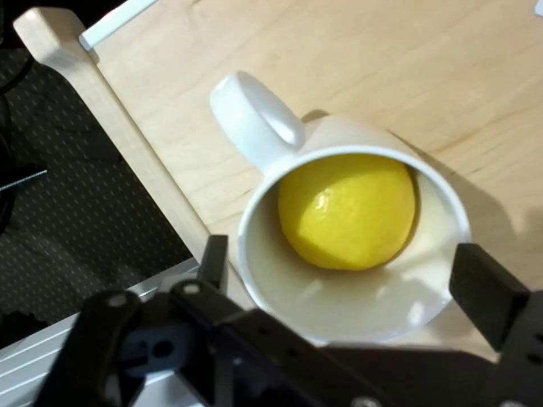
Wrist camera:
[request] How far does the spot at [64, 89] lie from the point of view of this shot?
[reply] 38.0 inches
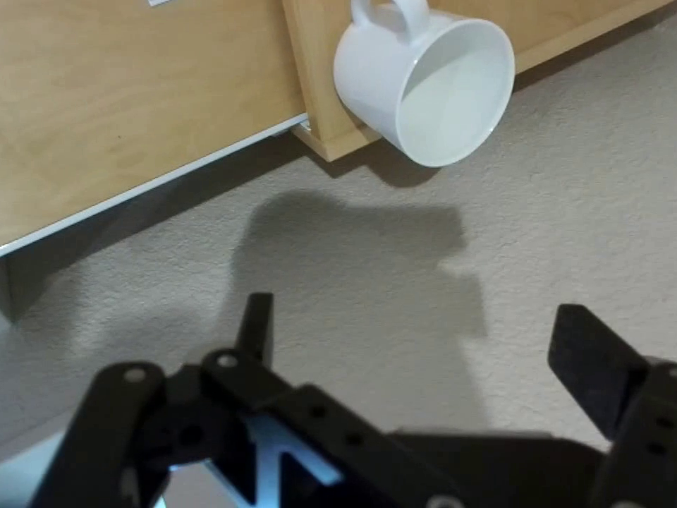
[request] How far does the spot at [345, 185] lie from the point of view of this shot?
[reply] 22.5 inches
